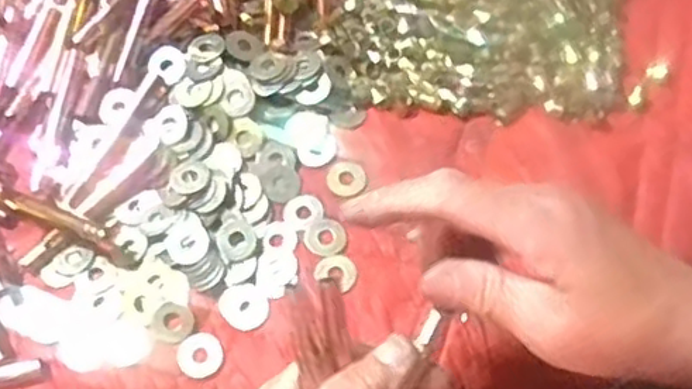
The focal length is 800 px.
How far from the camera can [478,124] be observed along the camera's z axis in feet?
1.504

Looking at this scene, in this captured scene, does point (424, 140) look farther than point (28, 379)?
Yes

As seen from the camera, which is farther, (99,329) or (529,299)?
(99,329)

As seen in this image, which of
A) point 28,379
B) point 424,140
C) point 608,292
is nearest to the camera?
point 608,292

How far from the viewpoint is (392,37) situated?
1.582 feet

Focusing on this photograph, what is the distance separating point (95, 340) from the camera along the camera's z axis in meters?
0.413

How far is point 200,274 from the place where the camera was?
424mm

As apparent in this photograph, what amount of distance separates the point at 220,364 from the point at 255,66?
6.79 inches

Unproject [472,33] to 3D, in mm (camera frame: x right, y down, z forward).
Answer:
(77, -98, 486)

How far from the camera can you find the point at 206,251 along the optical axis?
42.7 cm

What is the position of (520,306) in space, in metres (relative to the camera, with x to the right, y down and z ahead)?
(0.067, 0.043, 0.307)

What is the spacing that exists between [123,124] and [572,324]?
284mm

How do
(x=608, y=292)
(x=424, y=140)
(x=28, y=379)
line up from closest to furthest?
(x=608, y=292) < (x=28, y=379) < (x=424, y=140)

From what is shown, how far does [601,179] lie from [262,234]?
0.188 m

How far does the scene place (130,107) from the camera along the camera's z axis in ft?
1.524

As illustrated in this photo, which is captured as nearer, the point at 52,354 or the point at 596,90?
the point at 52,354

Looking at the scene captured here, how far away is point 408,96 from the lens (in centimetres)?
47.0

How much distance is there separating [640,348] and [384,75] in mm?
239

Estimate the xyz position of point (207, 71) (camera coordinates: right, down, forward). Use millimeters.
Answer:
(-80, -71, 465)

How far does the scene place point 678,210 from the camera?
0.432 meters

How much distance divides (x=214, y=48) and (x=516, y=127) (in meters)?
0.182

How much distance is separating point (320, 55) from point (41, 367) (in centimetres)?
22.9

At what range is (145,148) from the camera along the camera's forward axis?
458 mm
